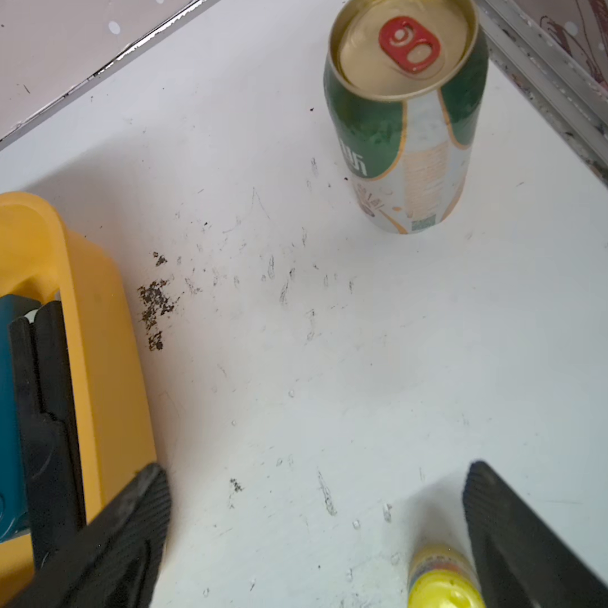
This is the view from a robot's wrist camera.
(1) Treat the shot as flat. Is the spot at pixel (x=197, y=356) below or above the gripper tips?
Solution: The spot at pixel (x=197, y=356) appears above the gripper tips in the shot.
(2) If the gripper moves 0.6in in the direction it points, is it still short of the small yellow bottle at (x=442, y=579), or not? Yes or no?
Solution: Yes
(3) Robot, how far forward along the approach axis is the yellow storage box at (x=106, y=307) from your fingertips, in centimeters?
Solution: Close to 12.6cm.
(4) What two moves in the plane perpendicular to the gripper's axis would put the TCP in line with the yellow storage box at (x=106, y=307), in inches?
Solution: Aligning the claw with the yellow storage box at (x=106, y=307) in the gripper frame takes 5.0in to the left and 1.3in down.
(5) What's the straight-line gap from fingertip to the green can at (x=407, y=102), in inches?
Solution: The green can at (x=407, y=102) is 4.5in away.
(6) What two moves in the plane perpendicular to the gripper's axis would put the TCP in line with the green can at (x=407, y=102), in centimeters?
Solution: In gripper coordinates, pointing the fingers straight at the green can at (x=407, y=102) calls for a shift of 3.0cm to the right and 7.6cm up.
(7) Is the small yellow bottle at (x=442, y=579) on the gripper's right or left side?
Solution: Looks like right.
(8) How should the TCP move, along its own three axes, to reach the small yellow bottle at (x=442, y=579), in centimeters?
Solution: You'd move 5.2cm to the right, 9.4cm down and 2.6cm forward.
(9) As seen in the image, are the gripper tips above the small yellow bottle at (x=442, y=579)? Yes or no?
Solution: Yes.
